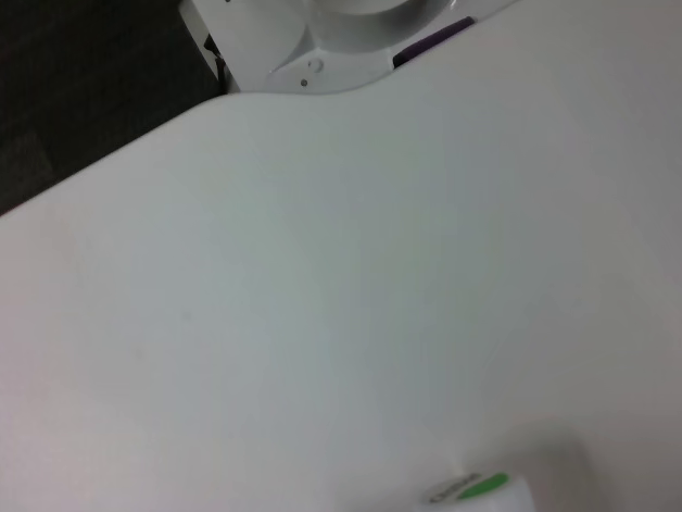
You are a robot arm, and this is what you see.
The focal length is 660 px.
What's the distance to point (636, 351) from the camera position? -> around 21.0 cm
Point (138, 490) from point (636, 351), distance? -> around 17.0 cm
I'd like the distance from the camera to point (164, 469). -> around 22.4 cm
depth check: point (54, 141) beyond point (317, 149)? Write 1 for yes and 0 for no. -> 1
